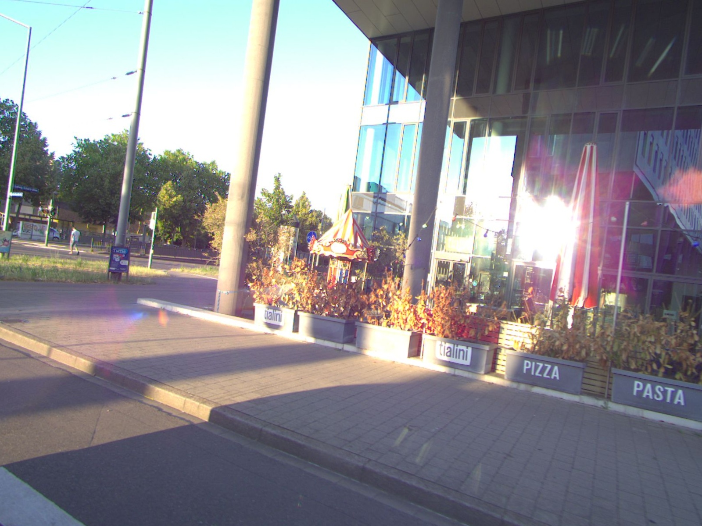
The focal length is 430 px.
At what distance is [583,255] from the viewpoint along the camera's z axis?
348 inches

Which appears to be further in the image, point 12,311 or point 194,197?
point 194,197

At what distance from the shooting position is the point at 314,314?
25.3ft

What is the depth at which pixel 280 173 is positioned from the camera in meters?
30.2

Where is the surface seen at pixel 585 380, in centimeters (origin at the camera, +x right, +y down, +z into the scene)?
(323, 155, 582)

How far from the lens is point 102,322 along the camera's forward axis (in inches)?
298

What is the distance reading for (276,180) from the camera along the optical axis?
3016 centimetres

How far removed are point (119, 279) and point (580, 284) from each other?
1463 cm

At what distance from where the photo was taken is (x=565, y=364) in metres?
5.57

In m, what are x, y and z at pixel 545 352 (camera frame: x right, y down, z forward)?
(2.71, 1.20, 5.93)

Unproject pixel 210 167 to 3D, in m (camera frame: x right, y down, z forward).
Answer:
(-24.15, -15.86, 75.96)

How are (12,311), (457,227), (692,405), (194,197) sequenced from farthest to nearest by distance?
(194,197), (457,227), (12,311), (692,405)

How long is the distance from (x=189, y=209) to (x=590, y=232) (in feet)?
210

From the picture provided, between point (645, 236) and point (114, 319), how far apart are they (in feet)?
48.9

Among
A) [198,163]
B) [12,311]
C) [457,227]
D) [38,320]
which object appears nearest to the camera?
[38,320]

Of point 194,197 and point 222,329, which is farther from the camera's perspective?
point 194,197

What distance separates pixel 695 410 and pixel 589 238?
465 cm

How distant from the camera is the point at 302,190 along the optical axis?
53791mm

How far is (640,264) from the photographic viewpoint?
12.5 metres

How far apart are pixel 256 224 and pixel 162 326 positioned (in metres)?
3.58

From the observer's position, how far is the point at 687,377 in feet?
16.6

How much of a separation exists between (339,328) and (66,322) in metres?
4.48

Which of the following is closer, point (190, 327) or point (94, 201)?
point (190, 327)
